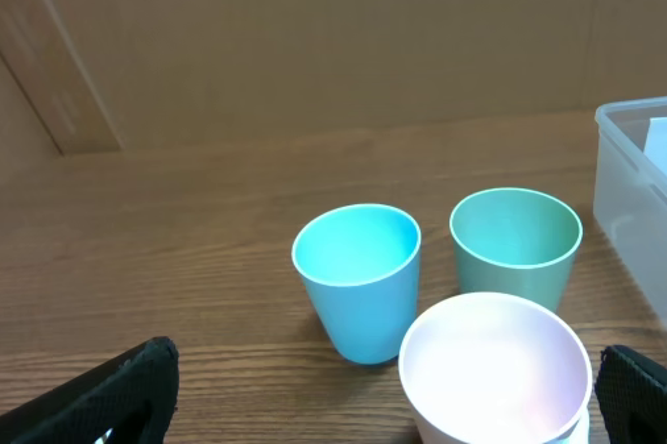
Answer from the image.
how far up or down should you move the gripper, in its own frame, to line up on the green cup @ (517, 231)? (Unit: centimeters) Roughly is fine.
The TCP, moving up or down in gripper coordinates to center on the green cup @ (517, 231), needs to go 7 centimeters down.

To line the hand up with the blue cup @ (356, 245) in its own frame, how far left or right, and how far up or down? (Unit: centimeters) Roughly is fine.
Aligning the claw with the blue cup @ (356, 245) in the gripper's own frame takes 2 centimeters to the left and 8 centimeters down.

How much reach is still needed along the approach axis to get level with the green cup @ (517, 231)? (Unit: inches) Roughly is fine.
Estimated 7 inches.

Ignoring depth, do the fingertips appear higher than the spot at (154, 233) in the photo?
No.

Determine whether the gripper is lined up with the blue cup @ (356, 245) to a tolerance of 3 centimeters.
No.

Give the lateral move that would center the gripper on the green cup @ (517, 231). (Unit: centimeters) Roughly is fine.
9 centimeters to the right to line up with the green cup @ (517, 231).

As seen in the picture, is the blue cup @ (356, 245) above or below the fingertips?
The blue cup @ (356, 245) appears above the fingertips in the picture.

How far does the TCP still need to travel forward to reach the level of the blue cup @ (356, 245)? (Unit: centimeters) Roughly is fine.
18 centimeters along the approach axis.

